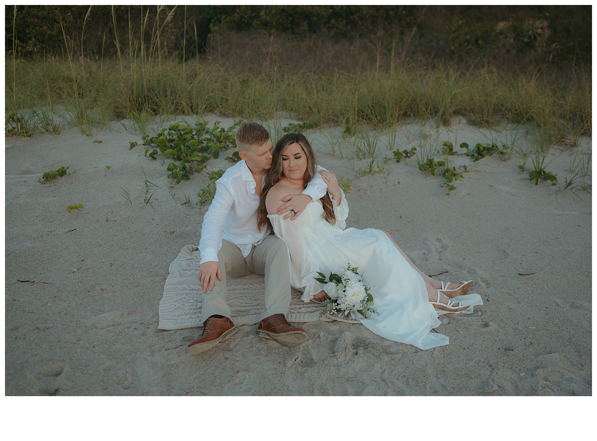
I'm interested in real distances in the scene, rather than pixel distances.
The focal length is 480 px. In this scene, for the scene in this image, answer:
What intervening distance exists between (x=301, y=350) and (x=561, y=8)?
38.1 ft

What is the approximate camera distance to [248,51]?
31.1ft

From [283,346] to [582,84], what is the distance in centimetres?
609

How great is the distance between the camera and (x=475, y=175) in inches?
213

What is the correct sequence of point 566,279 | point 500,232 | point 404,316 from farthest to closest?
point 500,232, point 566,279, point 404,316

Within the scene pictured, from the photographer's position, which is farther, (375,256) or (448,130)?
(448,130)

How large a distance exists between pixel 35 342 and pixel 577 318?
132 inches

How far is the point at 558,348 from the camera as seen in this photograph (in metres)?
2.82

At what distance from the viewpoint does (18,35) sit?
8.16 m

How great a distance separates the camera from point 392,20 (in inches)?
467

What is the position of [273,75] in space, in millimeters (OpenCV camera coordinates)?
(-412, -2368, 7852)

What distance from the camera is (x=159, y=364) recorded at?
2.63m

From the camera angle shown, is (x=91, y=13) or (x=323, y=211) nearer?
(x=323, y=211)

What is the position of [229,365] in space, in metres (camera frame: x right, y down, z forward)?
(-0.38, 0.80, 2.65)

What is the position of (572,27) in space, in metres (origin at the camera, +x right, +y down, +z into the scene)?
(5.89, -4.15, 10.27)

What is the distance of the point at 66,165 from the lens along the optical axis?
214 inches

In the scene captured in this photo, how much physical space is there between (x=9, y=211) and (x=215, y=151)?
6.80 ft

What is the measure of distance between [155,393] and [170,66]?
5659mm

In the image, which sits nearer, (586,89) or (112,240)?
(112,240)

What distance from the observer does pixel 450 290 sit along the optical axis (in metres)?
3.26

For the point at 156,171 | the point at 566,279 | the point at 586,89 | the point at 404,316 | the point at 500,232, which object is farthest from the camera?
the point at 586,89

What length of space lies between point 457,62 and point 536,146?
500 centimetres

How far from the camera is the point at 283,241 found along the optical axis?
314 centimetres
